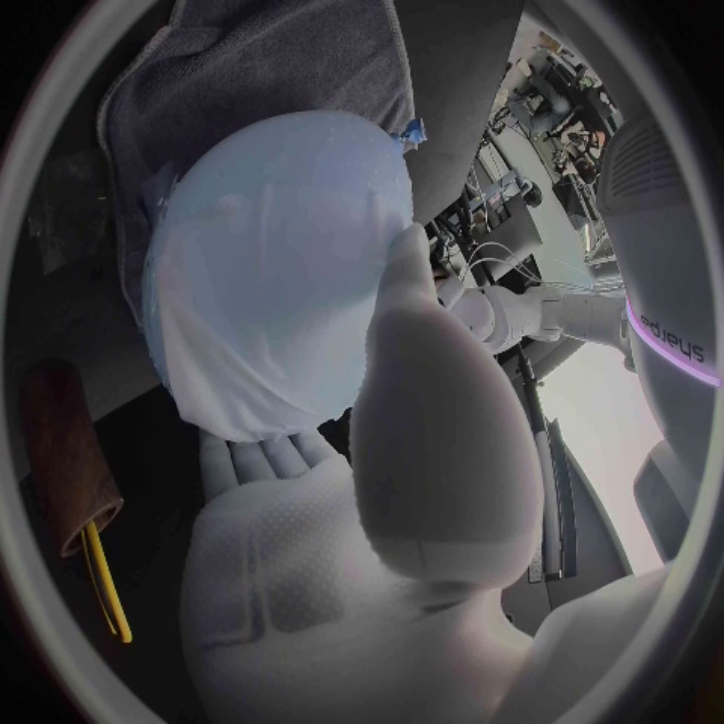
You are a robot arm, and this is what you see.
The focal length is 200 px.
Operator: Is the point at (430, 139) farther from the camera than the point at (498, 204)? (Y/N)
Robot: N
Operator: Range to the point at (498, 189)? Report lengths in mm. Tell me briefly.
Robot: The distance from the camera to the point at (498, 189) is 861 mm.
Operator: i need the depth for the point at (420, 174)
Report lengths in mm. Tell me briefly.
Robot: The point at (420, 174) is at a depth of 298 mm.
